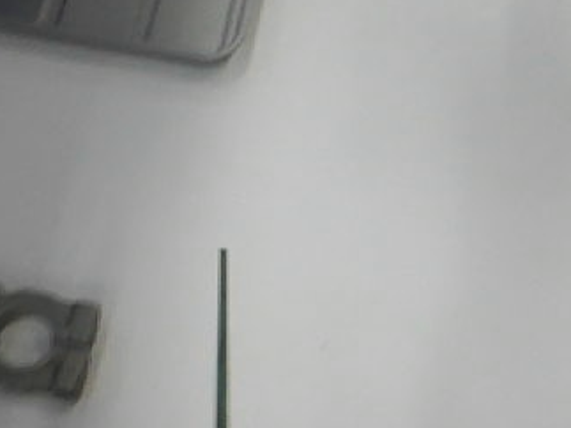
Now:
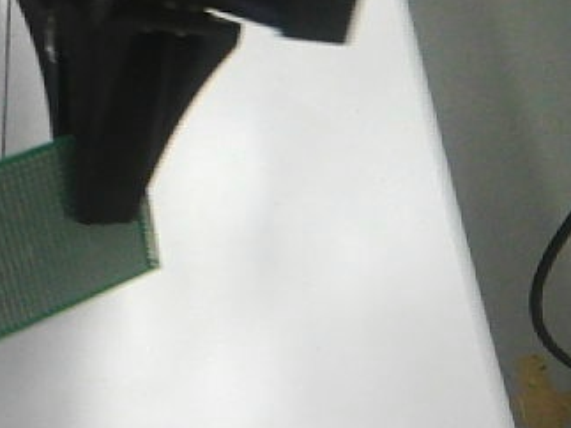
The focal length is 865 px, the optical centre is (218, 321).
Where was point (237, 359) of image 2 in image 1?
[365, 186]
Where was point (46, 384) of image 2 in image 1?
[172, 155]
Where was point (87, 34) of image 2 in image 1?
out of view
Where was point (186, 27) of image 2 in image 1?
out of view
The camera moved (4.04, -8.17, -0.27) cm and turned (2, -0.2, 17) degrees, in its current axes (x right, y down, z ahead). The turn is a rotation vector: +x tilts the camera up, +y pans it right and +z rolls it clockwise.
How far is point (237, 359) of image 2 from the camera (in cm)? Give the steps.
Match in image 1: (365, 186)
Lens distortion: small
With the camera's turn undone = (365, 186) rotated by (-2, 0.2, -17) degrees = (326, 179)
Parallax in y = 179 - 359 = -180 px
Pixels from centre = 179 - 321 = -142 px
Depth = (focal length * move down - pixels from centre * move ahead) / parallax = (865 * (-8.17) - (-142) * (-0.27)) / (-180) = (-7067.05 - 38.34) / (-180) = -7105.39 / (-180) = 39.5 cm
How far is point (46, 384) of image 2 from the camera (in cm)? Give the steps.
Match in image 1: (172, 155)
Lens distortion: small
With the camera's turn undone = (172, 155) rotated by (-2, 0.2, -17) degrees = (133, 206)
Parallax in y = 206 - 384 = -178 px
Pixels from centre = 206 - 321 = -115 px
Depth = (focal length * move down - pixels from centre * move ahead) / parallax = (865 * (-8.17) - (-115) * (-0.27)) / (-178) = (-7067.05 - 31.05) / (-178) = -7098.1 / (-178) = 39.9 cm
